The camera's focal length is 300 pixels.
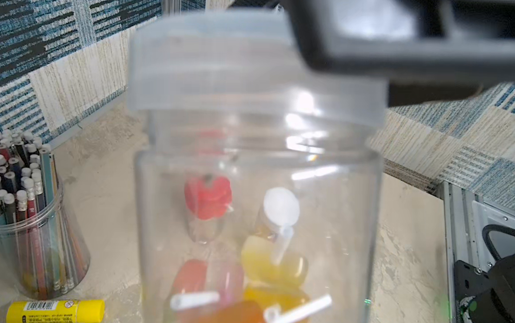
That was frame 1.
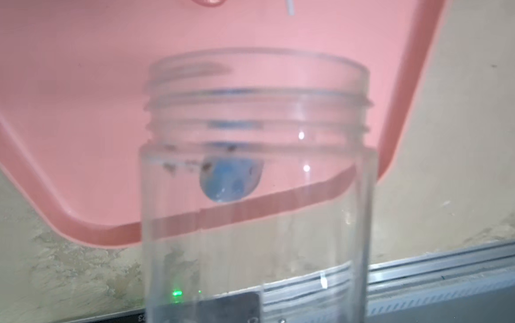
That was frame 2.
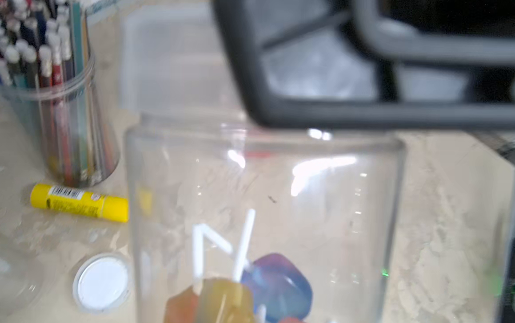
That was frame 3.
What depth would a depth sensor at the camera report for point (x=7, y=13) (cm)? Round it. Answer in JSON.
{"result_cm": 20}
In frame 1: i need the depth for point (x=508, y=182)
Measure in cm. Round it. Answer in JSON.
{"result_cm": 62}
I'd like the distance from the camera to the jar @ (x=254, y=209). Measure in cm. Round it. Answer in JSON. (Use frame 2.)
{"result_cm": 6}
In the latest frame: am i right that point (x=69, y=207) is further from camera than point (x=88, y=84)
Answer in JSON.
{"result": true}
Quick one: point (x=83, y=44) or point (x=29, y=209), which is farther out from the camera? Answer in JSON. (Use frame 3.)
{"result": "point (x=29, y=209)"}
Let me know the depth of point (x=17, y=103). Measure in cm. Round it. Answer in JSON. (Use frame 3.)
{"result_cm": 24}
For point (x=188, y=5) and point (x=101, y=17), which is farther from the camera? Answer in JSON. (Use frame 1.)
{"result": "point (x=188, y=5)"}
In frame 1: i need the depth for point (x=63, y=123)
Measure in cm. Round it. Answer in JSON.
{"result_cm": 57}
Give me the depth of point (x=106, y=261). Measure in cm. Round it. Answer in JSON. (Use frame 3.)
{"result_cm": 31}
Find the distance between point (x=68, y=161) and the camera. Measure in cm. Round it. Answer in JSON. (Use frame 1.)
{"result_cm": 50}
